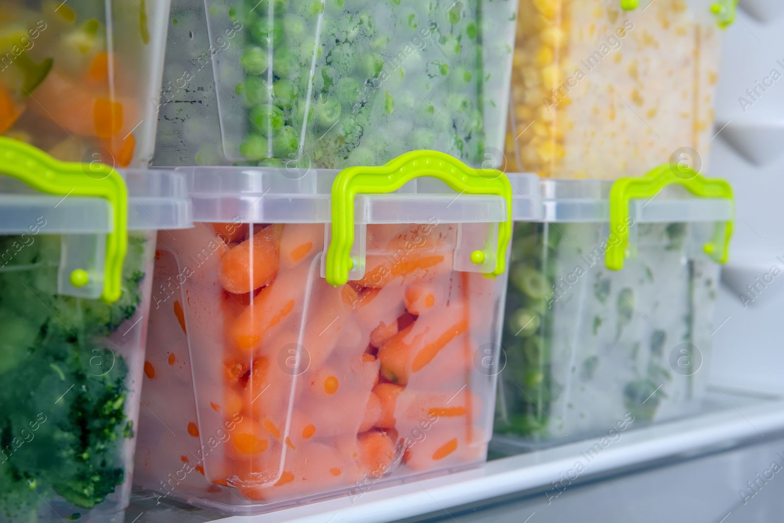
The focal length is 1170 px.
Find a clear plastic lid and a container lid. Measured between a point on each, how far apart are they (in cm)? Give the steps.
Clear plastic lid: pixel (317, 189), depth: about 43.4 cm
Container lid: pixel (372, 204), depth: about 43.5 cm
Offset across the image: about 2.1 cm
Depth offset = 43.5 - 43.4 = 0.1 cm
Straight-line distance = sqrt(offset across the image^2 + depth offset^2) = sqrt(2.1^2 + 0.1^2) = 2.1 cm
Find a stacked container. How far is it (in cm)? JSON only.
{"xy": [324, 333], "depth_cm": 44.0}
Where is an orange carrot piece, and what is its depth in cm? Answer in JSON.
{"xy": [268, 310], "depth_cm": 42.4}
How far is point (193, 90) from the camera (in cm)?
44.0
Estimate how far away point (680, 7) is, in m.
0.547
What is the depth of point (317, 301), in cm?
44.0
